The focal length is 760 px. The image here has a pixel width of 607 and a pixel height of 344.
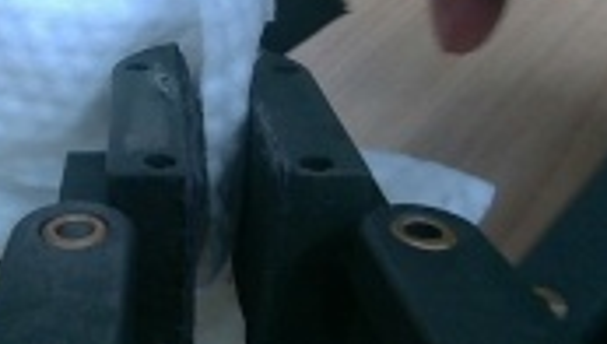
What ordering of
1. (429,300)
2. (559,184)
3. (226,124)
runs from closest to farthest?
(429,300) < (226,124) < (559,184)

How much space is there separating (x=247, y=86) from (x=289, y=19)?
54 mm

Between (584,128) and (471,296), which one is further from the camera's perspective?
(584,128)

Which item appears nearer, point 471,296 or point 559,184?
point 471,296

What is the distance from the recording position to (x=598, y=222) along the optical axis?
97 millimetres

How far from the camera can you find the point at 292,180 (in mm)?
75

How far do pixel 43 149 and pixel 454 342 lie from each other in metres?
0.062

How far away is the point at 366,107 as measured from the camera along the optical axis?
0.213 metres

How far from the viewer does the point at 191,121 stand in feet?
0.275

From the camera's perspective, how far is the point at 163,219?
0.074 m

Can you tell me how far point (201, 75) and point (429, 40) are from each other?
0.147 m

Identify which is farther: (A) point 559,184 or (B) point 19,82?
(A) point 559,184

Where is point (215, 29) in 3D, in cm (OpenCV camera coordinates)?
(-1.1, -1.7, 9.2)

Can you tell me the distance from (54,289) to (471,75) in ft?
0.590

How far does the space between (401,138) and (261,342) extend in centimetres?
13.1

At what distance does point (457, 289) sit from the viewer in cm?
6.6

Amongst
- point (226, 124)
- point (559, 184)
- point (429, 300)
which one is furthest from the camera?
point (559, 184)

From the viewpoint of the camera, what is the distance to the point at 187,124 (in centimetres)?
8.1

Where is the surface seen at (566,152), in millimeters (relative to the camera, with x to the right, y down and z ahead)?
(65, -6, 215)

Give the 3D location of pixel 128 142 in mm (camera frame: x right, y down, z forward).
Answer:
(-18, -3, 76)

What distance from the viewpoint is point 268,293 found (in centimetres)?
8.1

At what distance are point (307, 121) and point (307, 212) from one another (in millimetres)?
13

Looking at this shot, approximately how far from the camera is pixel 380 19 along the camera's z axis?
0.230 meters
